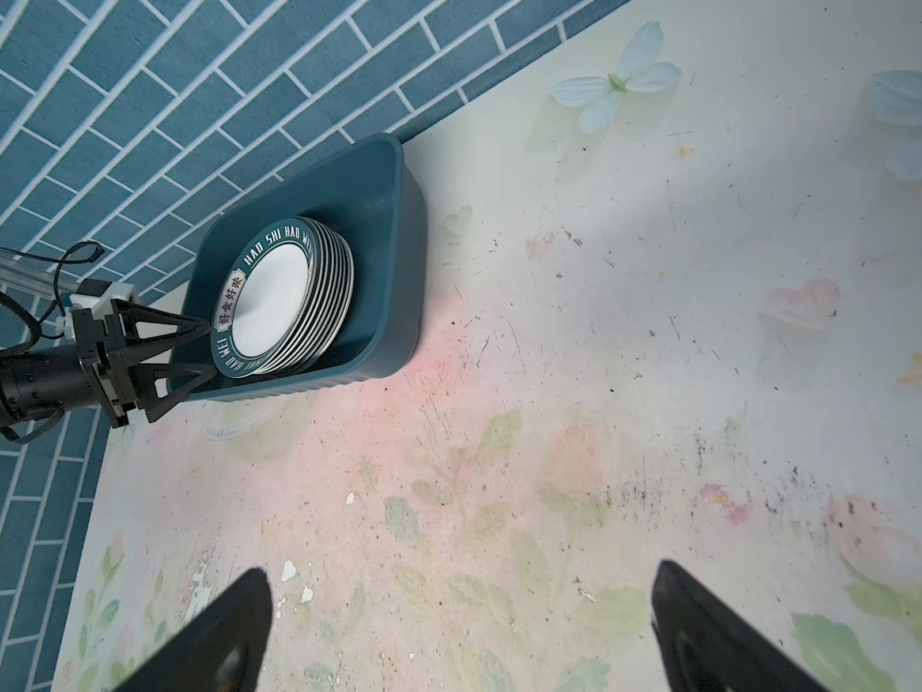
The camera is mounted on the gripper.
Please report the distance between the lens and the top plate @ (270, 300). I need it in cm. Leave out the unit. Answer: 45.3
Is the top plate @ (270, 300) further left than the gripper is? Yes or no? Answer: Yes.
